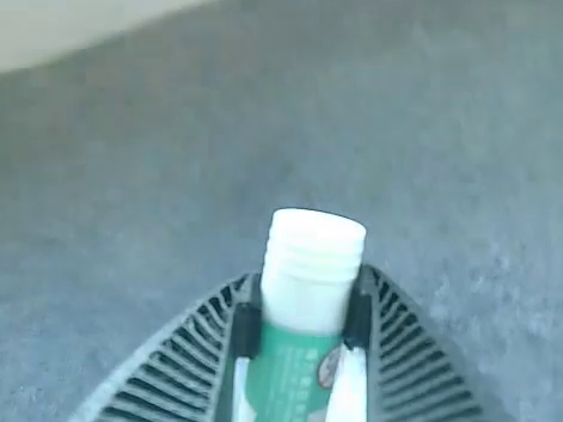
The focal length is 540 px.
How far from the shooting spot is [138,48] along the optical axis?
1.857ft

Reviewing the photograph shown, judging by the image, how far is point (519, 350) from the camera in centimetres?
31.0

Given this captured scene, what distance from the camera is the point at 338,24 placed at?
1.442 ft

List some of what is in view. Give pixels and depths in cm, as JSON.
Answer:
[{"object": "glue stick", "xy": [312, 256], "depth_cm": 12.1}]

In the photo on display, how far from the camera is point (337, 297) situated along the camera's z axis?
0.124 m

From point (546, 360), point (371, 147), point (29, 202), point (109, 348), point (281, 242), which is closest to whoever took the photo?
point (281, 242)

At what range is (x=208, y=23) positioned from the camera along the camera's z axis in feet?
1.714

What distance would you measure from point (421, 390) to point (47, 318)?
49.2cm

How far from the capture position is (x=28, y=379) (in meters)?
0.508

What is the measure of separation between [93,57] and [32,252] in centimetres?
21.5

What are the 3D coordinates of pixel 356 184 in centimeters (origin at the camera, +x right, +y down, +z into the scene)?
(5.6, -1.9, 39.4)

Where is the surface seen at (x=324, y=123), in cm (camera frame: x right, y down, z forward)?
(3.4, -6.9, 42.2)

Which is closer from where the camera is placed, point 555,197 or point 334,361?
point 334,361

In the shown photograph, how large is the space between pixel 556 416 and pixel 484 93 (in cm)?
20.6

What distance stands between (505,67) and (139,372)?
34.1 cm

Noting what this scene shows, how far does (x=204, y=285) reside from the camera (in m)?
0.438

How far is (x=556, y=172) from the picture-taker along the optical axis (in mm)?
324

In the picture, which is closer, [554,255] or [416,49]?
[554,255]
